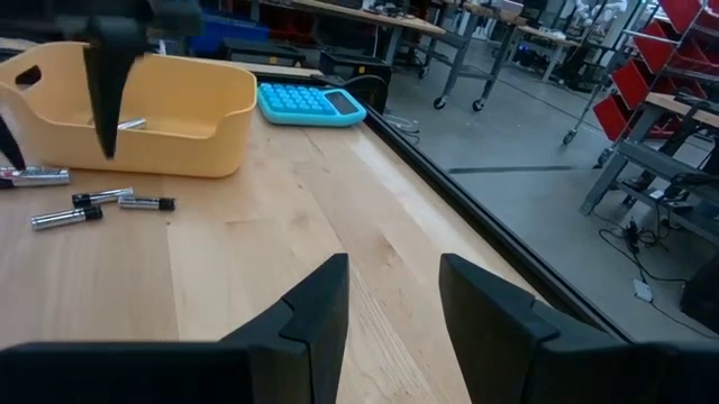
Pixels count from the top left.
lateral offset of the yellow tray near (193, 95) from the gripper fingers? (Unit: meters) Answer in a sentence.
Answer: I'd say 0.220 m to the left.
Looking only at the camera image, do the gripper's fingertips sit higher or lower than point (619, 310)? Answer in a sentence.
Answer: The gripper's fingertips are higher in the camera image.
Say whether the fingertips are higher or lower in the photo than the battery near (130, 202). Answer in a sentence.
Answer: In the photo, the fingertips appear lower than the battery near (130, 202).
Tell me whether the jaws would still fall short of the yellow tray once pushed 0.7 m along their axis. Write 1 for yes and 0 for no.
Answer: 0
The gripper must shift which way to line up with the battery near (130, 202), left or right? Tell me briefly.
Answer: My answer: left.
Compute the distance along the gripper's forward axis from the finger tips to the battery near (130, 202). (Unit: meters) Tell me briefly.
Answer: 0.193 m from the fingertips.
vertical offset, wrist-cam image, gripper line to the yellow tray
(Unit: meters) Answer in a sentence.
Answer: The yellow tray is 0.023 m up.
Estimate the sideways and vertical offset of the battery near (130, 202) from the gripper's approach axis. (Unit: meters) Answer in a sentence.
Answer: Go 0.209 m to the left and 0.053 m down.
